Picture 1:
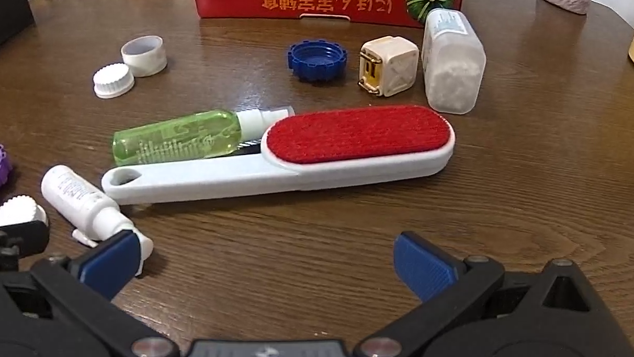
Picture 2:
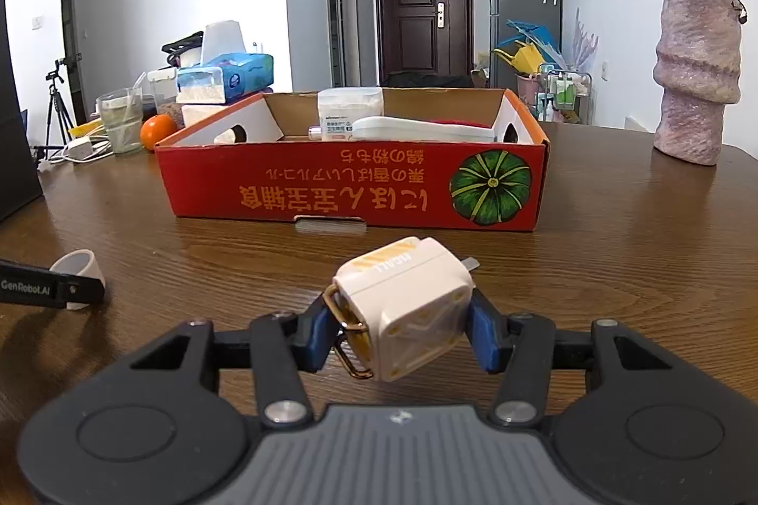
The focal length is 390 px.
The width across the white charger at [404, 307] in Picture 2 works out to 1.6 in.
